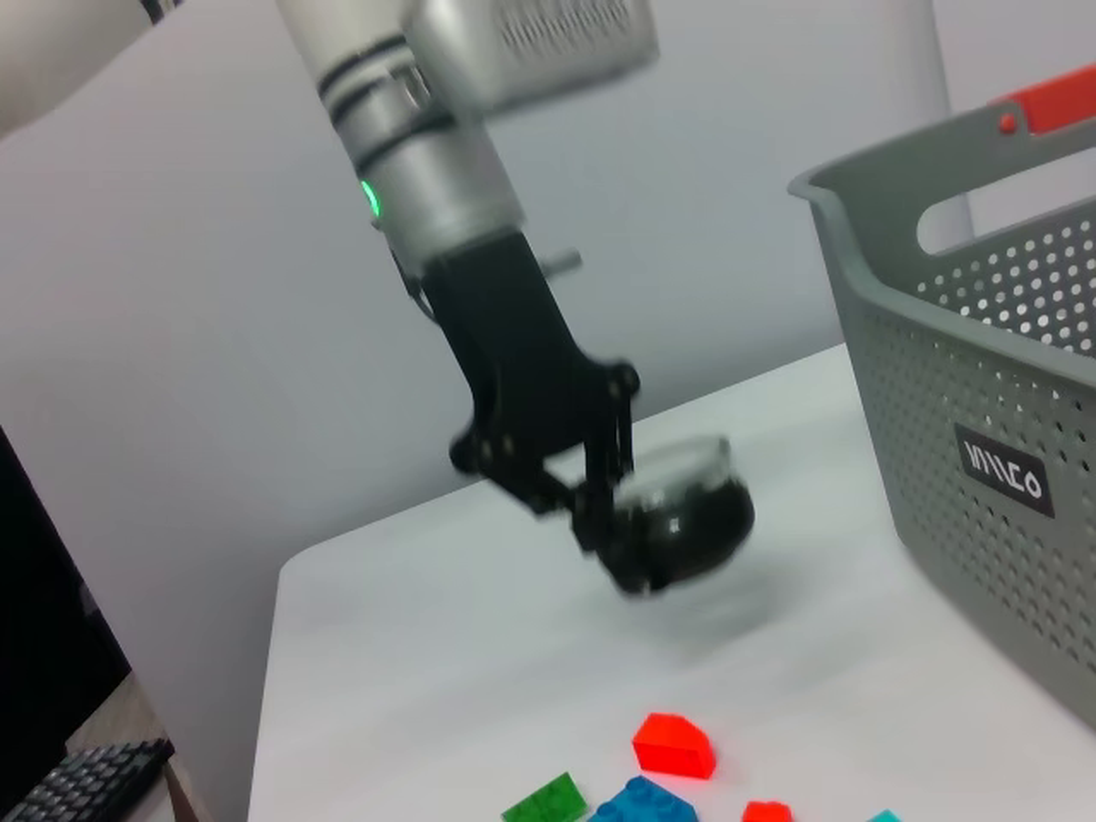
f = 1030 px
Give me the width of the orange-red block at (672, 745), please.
23 mm.
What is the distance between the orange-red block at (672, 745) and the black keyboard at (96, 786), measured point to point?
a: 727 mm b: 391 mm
a: 727 mm
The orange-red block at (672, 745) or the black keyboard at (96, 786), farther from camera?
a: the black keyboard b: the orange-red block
a: the black keyboard
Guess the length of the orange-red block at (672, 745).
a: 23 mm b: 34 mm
b: 34 mm
